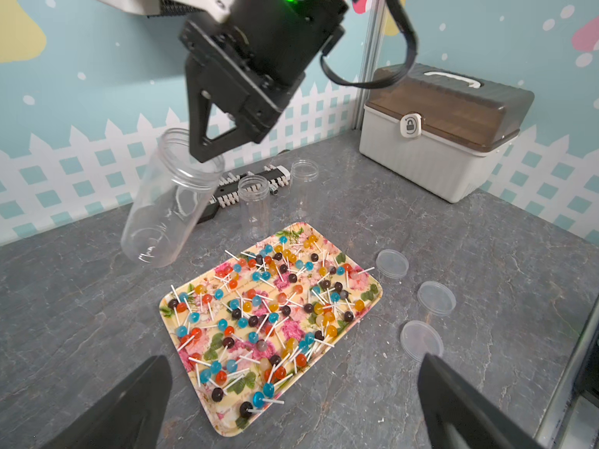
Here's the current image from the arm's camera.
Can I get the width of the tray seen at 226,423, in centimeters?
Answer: Close to 20.7 cm.
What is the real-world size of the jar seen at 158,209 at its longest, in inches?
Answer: close to 4.1 in
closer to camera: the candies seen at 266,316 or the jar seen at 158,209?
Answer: The jar is nearer the lens.
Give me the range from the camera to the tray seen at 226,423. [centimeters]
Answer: 28.9 cm from the camera.
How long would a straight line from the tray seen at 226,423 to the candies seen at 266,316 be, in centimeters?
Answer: Best guess: 12.8 cm.
